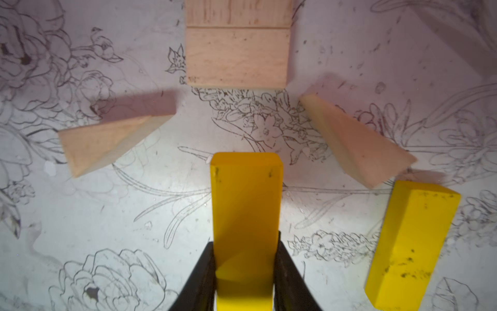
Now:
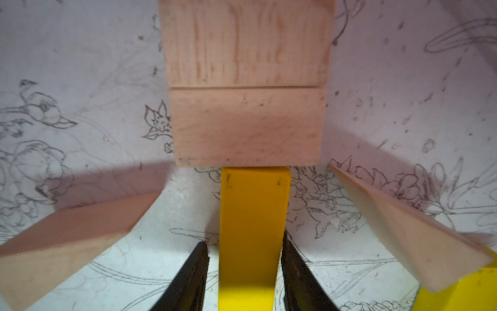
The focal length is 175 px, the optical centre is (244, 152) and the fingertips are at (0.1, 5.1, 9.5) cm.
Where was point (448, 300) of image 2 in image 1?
[402, 221]
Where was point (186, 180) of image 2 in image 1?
[193, 106]
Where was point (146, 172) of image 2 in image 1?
[165, 99]
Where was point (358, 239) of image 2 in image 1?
[325, 168]
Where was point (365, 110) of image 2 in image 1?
[327, 56]
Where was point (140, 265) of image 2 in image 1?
[154, 177]
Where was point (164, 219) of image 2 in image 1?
[175, 138]
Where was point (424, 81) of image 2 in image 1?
[372, 34]
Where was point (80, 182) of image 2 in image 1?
[119, 103]
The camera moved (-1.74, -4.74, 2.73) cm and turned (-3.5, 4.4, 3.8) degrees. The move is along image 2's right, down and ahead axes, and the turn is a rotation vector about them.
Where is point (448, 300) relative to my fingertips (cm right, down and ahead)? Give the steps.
In image 1: (402, 221)
Lens distortion: small
Without the rotation = (402, 221) rotated by (3.5, -4.4, -3.8) degrees = (380, 196)
Parallax in y = 196 - 300 = -104 px
Pixels from centre = 196 - 152 = 44 px
Depth = (focal length · move down - pixels from centre · move ahead) / parallax = (175 · (-4.74) - 44 · 2.73) / (-104) = (-829.5 - 120.12) / (-104) = -949.62 / (-104) = 9.1 cm
Right of the camera ≈ 10.7 cm
Down from the camera ≈ 7.2 cm
Offset = (right, down, depth) - fingertips = (10.7, 7.2, 9.1) - (0.1, 5.1, 9.5) = (10.6, 2.1, -0.4) cm
Would closing now pinch that exact spot? no
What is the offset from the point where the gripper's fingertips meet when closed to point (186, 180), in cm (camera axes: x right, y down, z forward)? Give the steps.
In image 1: (193, 106)
Lens distortion: small, but non-square pixels can throw off triangulation
Estimated depth ≈ 8.9 cm
Right of the camera = (x - centre x) · depth / focal length = (186 - 244) · 8.9 / 175 = -2.9 cm
Down from the camera = (y - centre y) · depth / focal length = (180 - 152) · 8.9 / 175 = 1.4 cm
Offset = (right, down, depth) - fingertips = (-2.9, 1.4, 8.9) - (0.1, 5.1, 9.5) = (-3.0, -3.7, -0.6) cm
Would closing now pinch that exact spot? no
